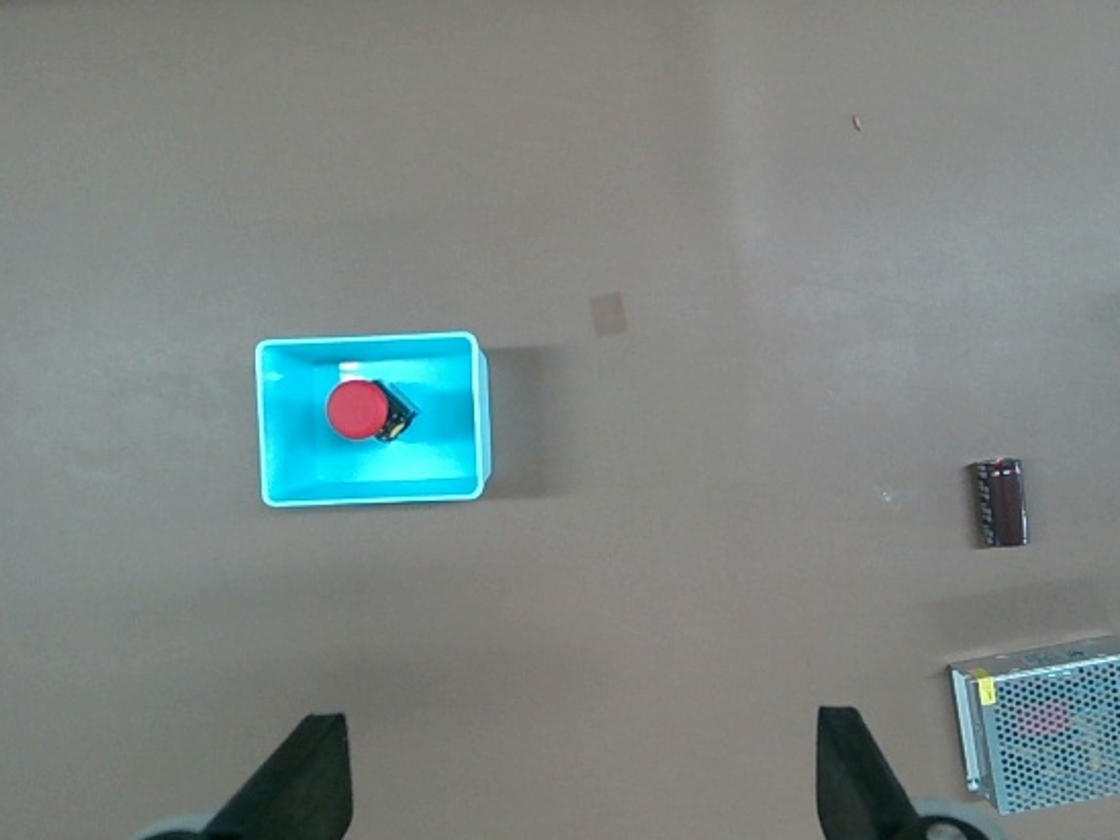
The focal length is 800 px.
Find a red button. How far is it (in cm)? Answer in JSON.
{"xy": [358, 409], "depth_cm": 49.7}
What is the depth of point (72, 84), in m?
0.571
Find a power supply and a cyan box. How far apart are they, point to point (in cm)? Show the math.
Power supply: at (1047, 724), depth ≈ 55.3 cm
Cyan box: at (475, 409), depth ≈ 51.8 cm
Difference across the image ≈ 45.2 cm
Depth difference = 55.3 - 51.8 = 3.5 cm
Distance = √(difference across the image² + depth difference²) = √(45.2² + 3.5²) = 45.3 cm
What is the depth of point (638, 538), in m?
0.580
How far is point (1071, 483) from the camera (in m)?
0.583
